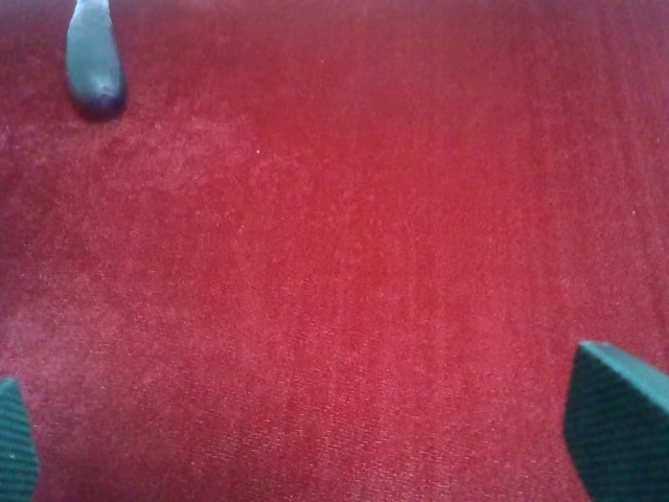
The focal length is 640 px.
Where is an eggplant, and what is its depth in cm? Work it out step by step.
Location: (94, 62)
Edge pixels: (66, 64), (118, 53)
Size in pixels = sqrt((118 - 66)**2 + (64 - 53)**2) = 53 px
True size ~ 4.0 cm
Distance from the camera = focal length * true size / size in pixels = 640 * 4.0 / 53 = 48.3 cm
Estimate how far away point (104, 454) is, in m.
0.37
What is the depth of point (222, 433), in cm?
37.1
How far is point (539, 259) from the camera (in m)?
0.42
